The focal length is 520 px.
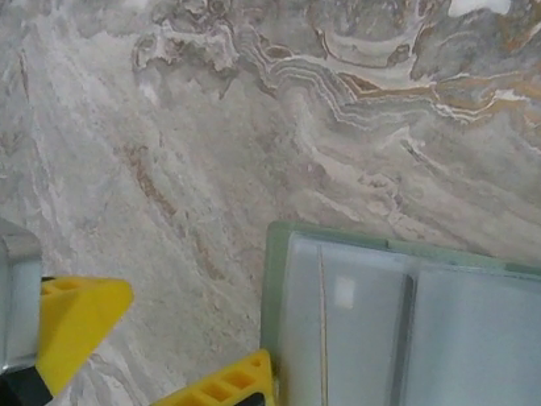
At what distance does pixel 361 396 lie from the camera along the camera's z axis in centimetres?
17.5

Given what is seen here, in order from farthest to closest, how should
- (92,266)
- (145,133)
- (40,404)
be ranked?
(92,266)
(145,133)
(40,404)

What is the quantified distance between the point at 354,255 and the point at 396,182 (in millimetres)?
30

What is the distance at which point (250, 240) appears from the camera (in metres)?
0.240

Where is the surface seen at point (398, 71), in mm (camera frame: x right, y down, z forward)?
(47, -48, 188)

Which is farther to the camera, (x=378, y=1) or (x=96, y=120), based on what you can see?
(x=96, y=120)

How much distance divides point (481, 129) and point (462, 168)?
1.3cm

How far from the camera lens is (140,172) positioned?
1.040 ft

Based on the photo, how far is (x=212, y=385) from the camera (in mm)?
181

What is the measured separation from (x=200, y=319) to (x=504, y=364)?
0.522 ft

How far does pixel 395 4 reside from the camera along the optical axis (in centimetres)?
19.2

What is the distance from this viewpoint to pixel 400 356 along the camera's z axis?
16.6 centimetres

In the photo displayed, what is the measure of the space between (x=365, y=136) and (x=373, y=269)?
0.052 metres

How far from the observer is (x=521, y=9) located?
157 mm

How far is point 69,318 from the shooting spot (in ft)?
0.824

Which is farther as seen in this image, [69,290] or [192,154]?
[192,154]

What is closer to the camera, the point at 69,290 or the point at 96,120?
the point at 69,290

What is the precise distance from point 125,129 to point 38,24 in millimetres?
183

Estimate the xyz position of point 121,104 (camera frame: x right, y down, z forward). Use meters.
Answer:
(-0.092, -0.061, 0.339)

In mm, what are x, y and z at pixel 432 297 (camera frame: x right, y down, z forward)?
(53, 31, 162)

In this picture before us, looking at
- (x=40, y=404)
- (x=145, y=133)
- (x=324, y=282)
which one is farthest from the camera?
(x=145, y=133)

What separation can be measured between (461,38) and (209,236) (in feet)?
0.491

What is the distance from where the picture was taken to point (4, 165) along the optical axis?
49.1 cm
